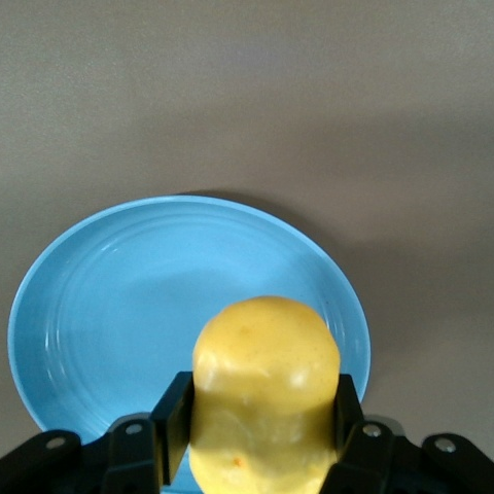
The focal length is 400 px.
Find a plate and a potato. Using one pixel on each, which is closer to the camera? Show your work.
Plate: at (115, 308), depth: about 23.2 cm
Potato: at (265, 395), depth: about 12.8 cm
Compare the depths: 12.8 < 23.2
Closer to the camera: potato
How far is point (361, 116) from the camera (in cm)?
20.6
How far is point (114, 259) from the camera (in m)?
0.220
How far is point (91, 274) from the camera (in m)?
0.221
